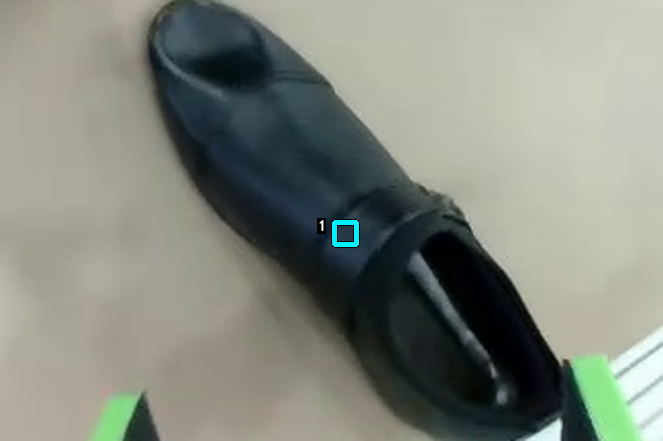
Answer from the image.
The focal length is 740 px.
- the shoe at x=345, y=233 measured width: 7.0 centimeters
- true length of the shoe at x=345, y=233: 26.7 centimeters
